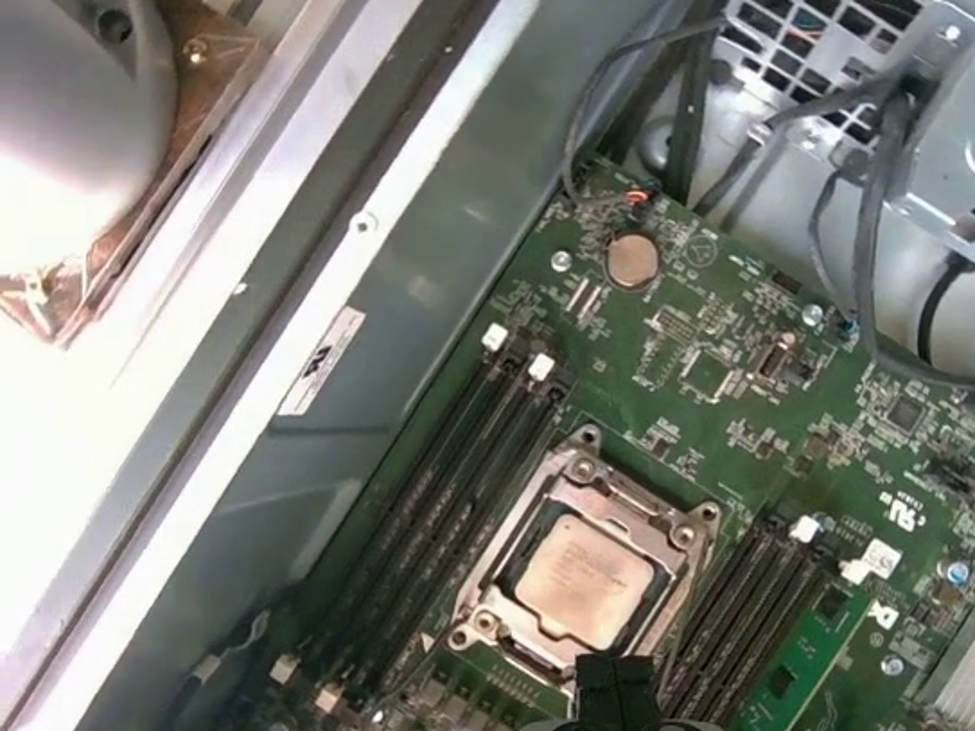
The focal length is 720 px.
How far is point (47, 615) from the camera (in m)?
0.130
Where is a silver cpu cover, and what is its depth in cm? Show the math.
Location: (588, 568)
Edge pixels: (524, 667), (641, 486)
Size in the image = sqrt((641 - 524)**2 + (667 - 486)**2) = 216 px
Physical size ~ 8.2 cm
Depth = focal length * physical size / size in the image = 720 * 8.2 / 216 = 27.3 cm
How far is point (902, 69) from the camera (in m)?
0.228
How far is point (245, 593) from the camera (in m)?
0.237
